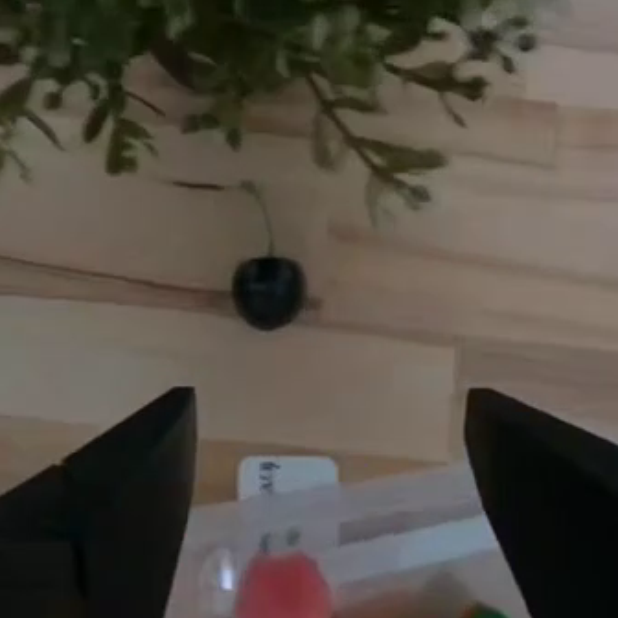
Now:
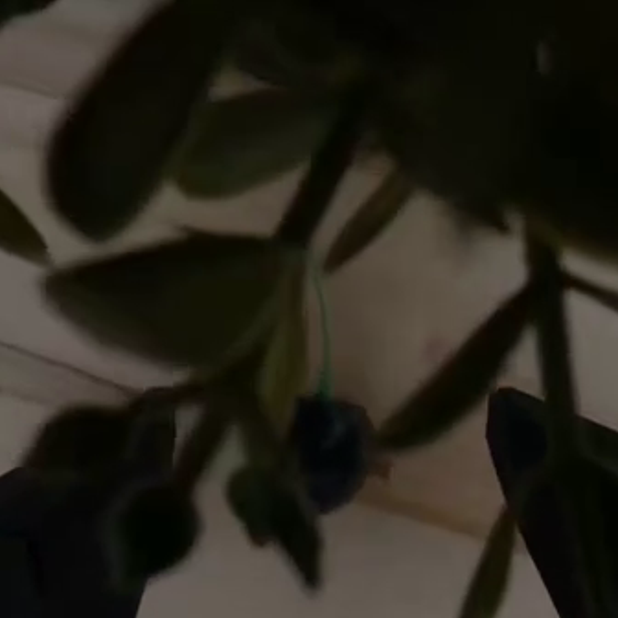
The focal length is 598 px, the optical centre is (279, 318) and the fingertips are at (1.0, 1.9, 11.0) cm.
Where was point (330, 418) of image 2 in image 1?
[278, 271]
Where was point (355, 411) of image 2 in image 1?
[296, 264]
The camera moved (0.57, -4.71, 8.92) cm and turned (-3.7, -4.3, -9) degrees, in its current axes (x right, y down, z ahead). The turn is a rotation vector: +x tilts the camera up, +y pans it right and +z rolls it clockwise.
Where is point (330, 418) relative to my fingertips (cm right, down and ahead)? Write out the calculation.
In image 1: (278, 271)
Lens distortion: small
Corrected for the turn = (278, 271) rotated by (3.7, 4.3, 9) degrees = (333, 236)
Shift in y = 236 - 418 = -182 px
Pixels from centre = 236 - 318 = -82 px
Depth = (focal length * move down - pixels from centre * move ahead) / shift = (598 * (-4.71) - (-82) * 8.92) / (-182) = (-2816.58 - (-731.44)) / (-182) = -2085.14 / (-182) = 11.5 cm
Right of the camera = (x - centre x) * depth / focal length = (330 - 279) * 11.5 / 598 = 1.0 cm
Down from the camera = (y - centre y) * depth / focal length = (418 - 318) * 11.5 / 598 = 1.9 cm
From the fingertips = (right, down, depth) - fingertips = (1.0, 1.9, 11.5) - (1.0, 1.9, 11.0) = (0.0, 0.0, 0.5) cm
Would closing now pinch that exact spot? maybe
